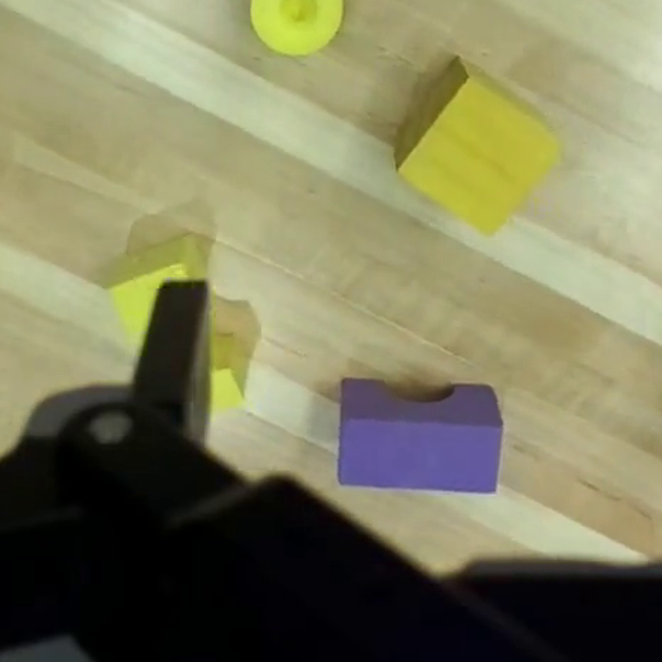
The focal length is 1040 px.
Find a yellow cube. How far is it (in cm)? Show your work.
Position in the image: (489, 156)
Edge pixels: (433, 200), (513, 96)
Span in the image = √((513 − 433)² + (200 − 96)²) = 131 px
Real span ≈ 5.4 cm
Depth = focal length × real span / span in the image = 1040 × 5.4 / 131 = 42.9 cm
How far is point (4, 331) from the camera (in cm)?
52.4
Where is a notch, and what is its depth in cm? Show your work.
Position in the image: (418, 451)
Edge pixels: (338, 432), (501, 441)
Span in the image = √((501 − 338)² + (441 − 432)²) = 163 px
Real span ≈ 7.6 cm
Depth = focal length × real span / span in the image = 1040 × 7.6 / 163 = 48.5 cm
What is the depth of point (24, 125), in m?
0.487
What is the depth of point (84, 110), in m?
0.483
